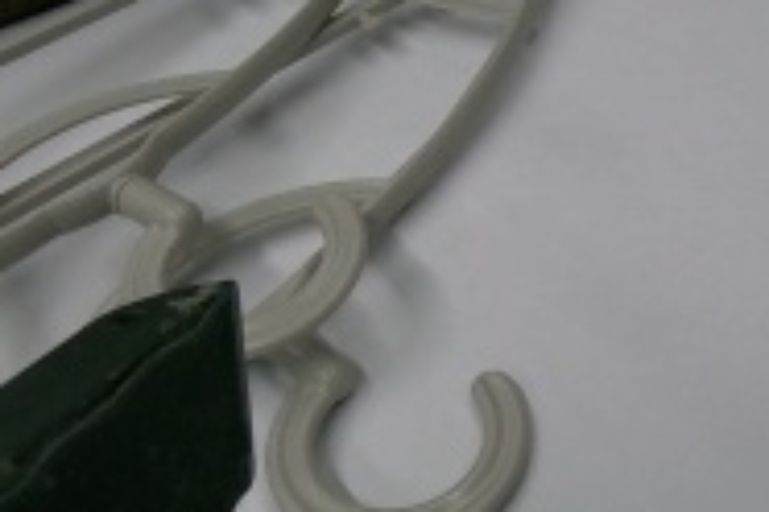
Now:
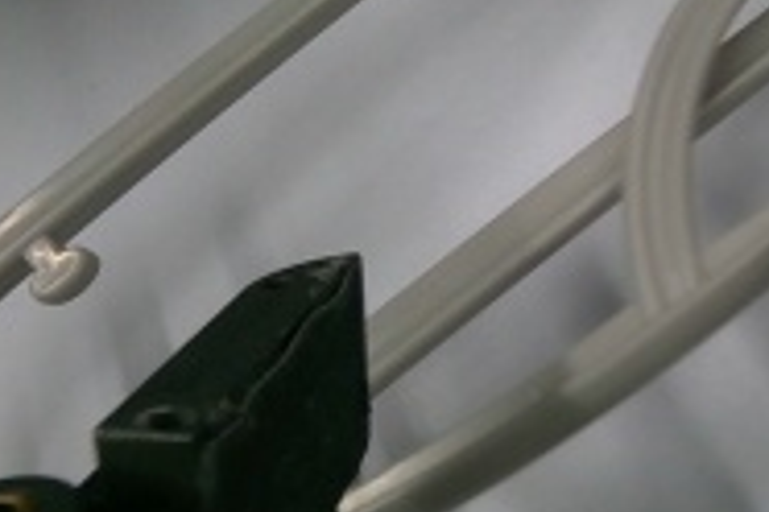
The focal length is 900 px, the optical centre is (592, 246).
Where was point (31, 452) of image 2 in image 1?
out of view
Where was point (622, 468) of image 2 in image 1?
out of view
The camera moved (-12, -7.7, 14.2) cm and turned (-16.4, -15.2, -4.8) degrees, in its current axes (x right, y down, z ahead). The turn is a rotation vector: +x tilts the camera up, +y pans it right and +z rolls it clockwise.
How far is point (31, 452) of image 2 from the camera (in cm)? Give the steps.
Same point in image 1: out of view, so can't triangulate
Depth ≈ 16.8 cm
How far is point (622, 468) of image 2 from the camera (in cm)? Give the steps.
Same point in image 1: out of view, so can't triangulate
Depth ≈ 14.0 cm
